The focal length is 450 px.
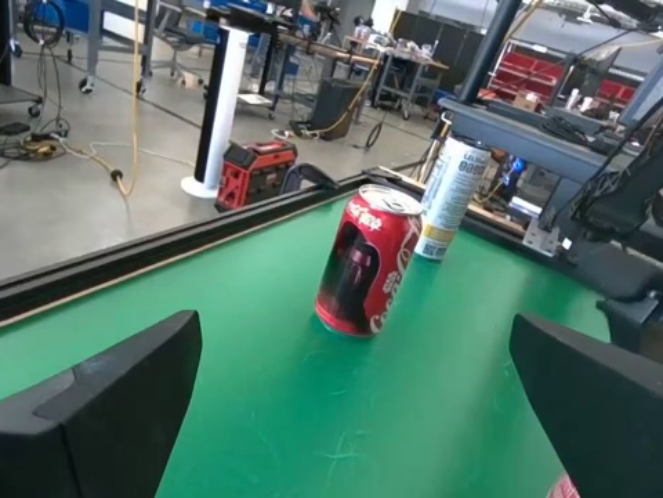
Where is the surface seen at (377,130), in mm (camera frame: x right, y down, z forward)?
(471, -1214, 4628)

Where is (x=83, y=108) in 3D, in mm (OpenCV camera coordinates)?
(-1821, -1030, 3211)

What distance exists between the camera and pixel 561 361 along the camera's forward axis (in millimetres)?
90

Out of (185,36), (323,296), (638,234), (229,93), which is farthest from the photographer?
(185,36)

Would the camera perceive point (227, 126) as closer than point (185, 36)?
Yes

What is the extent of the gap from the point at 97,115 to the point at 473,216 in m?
3.21

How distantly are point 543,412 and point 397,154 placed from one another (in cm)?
432.7

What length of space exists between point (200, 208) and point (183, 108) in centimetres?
192.4

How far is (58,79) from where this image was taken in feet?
11.47

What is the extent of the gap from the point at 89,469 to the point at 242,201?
2.36 metres

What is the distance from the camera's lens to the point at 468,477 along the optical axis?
0.988ft

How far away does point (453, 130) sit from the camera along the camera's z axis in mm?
1154

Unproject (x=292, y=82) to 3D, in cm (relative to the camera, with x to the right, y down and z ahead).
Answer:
(-42.8, -179.3, 481.4)

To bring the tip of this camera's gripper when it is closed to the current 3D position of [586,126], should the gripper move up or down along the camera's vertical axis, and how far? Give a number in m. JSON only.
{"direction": "up", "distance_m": 0.322}

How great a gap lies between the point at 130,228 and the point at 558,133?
5.721 feet

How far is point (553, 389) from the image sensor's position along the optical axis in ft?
0.30

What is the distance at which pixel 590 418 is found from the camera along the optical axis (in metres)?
0.08

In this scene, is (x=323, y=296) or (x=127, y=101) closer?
(x=323, y=296)

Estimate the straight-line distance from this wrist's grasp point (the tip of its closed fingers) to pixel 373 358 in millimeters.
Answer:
285

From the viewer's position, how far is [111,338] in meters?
0.32

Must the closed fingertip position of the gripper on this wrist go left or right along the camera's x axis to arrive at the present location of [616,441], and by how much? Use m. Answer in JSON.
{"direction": "right", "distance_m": 0.042}

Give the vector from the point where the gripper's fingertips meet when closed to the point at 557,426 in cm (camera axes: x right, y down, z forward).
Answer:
(3.9, 1.6, -1.8)

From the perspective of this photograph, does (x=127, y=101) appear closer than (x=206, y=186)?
No

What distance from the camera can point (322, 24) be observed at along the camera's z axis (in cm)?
440.2

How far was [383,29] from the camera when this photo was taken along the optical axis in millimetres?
4812

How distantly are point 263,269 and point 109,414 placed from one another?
1.300 feet

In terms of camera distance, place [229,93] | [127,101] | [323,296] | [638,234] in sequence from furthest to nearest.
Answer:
[127,101]
[229,93]
[638,234]
[323,296]
